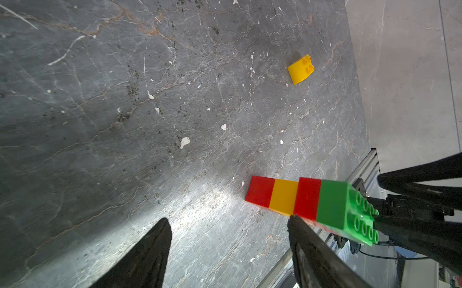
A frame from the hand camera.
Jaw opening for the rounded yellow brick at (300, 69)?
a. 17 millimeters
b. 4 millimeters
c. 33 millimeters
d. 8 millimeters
c.

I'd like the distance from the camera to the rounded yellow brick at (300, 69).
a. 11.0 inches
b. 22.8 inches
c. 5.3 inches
a.

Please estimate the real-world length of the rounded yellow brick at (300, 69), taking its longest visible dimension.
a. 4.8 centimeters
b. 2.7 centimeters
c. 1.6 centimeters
a.

